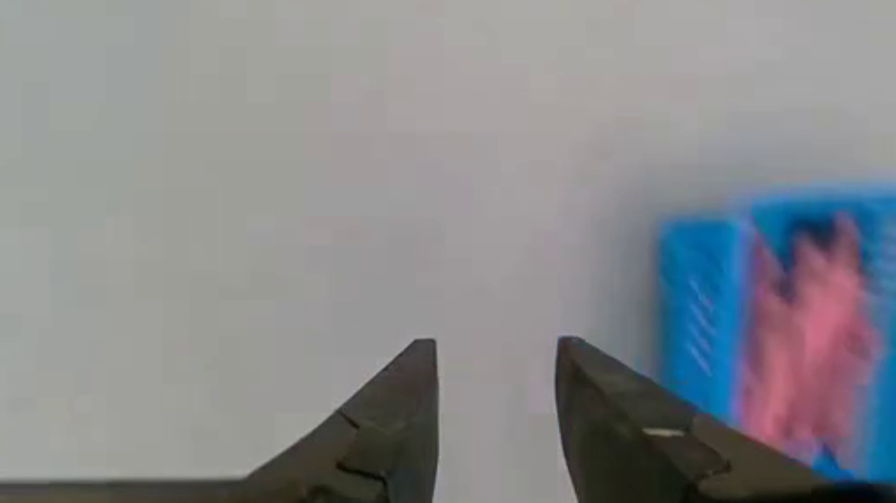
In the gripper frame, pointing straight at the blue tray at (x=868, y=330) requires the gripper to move down.
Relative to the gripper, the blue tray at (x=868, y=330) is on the right.
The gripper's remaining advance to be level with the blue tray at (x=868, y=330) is 3.8 inches.
